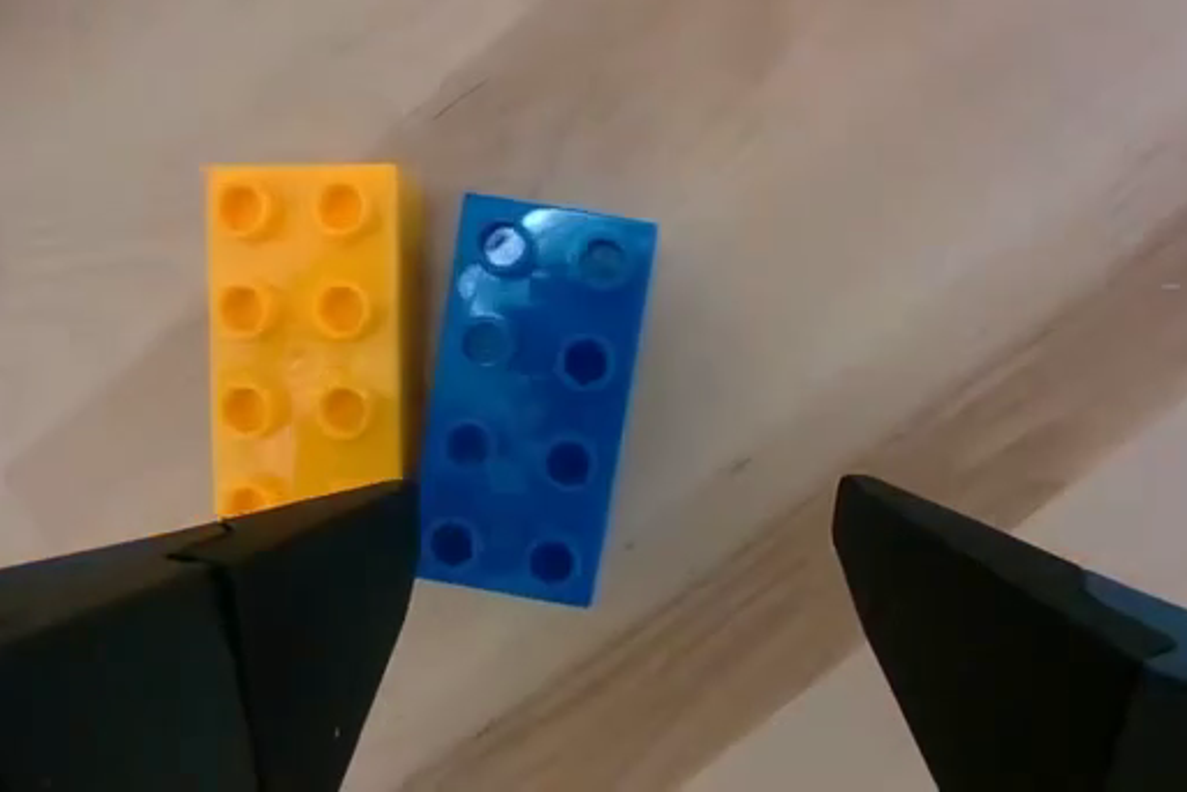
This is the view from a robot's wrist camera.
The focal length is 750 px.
The blue block seen at x=554, y=262 less wide than 1.7 cm? Return a boolean.
Answer: false
How long is it, the blue block seen at x=554, y=262? Reply in plain English.
Answer: About 6.6 cm, I think.
depth of the yellow brick seen at x=311, y=223
Reply in plain English.
Answer: It's about 13.1 cm away.
